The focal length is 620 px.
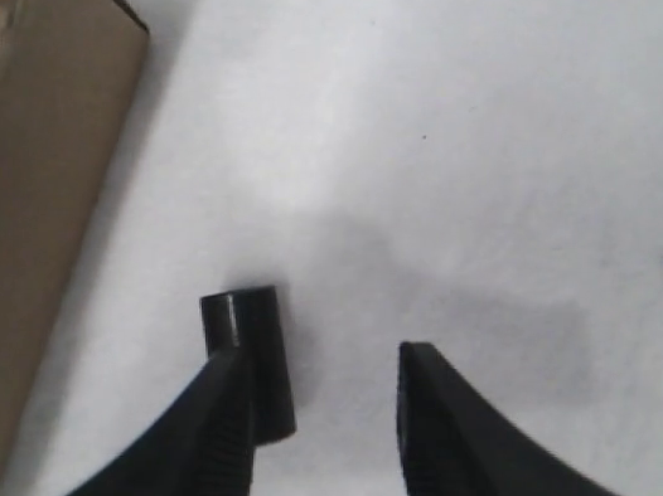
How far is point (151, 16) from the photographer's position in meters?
0.158

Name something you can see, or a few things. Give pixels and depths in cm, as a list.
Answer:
- sleeve (261, 322): 13.8 cm

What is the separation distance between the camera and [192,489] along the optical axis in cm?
7.3

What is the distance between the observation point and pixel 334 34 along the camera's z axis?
0.511ft

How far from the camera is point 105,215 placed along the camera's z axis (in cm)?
15.6

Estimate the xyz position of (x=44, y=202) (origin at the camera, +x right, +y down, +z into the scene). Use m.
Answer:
(-0.060, -0.010, 0.130)

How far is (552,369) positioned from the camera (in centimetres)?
15.0

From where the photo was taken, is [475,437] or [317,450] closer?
[475,437]

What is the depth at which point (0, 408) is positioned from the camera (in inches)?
5.56

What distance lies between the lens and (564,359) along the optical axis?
0.150 metres

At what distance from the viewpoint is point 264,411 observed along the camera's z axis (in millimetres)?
136

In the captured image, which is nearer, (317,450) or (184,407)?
(184,407)

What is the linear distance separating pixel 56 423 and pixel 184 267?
0.160 ft

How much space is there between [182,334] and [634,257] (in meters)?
0.110

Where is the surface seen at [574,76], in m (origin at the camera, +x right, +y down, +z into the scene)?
(0.059, -0.042, 0.153)

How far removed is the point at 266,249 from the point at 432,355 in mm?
59

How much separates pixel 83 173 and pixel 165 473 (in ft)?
0.292
